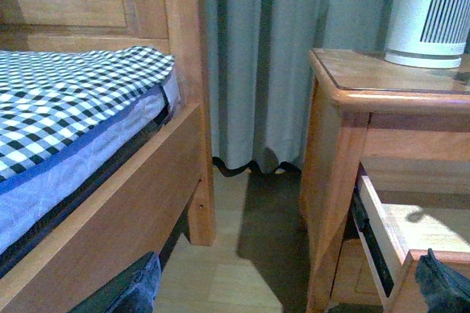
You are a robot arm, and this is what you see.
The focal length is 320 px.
The approach-axis offset between the TCP and the checked cover near (56, 96) is 0.259 m.
Seen from the wrist camera, the checked cover near (56, 96) is offset from the fingertips by 0.215 m to the left.
